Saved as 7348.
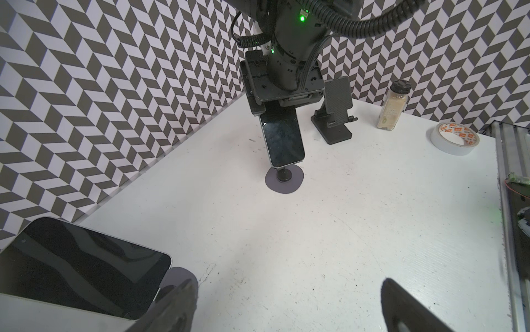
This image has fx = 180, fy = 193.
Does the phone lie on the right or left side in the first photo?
left

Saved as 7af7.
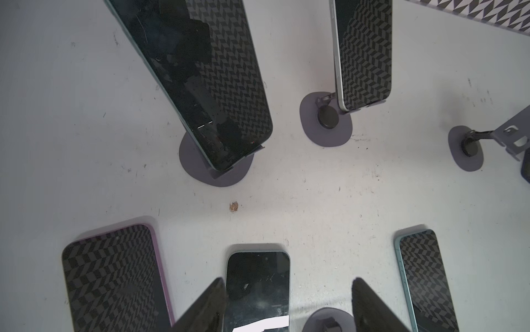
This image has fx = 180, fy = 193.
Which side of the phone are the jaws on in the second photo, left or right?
left

